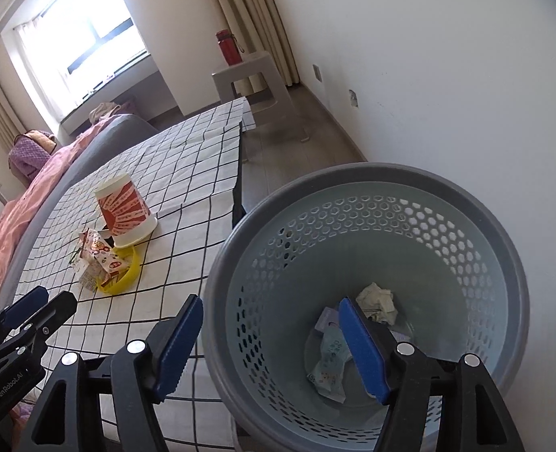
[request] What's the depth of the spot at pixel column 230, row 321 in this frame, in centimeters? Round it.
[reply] about 19 centimetres
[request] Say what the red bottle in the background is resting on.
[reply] The red bottle is on a grey plastic stool.
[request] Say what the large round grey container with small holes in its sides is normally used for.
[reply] Holding trash
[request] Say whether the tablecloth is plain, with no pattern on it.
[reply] No, it has a grid pattern.
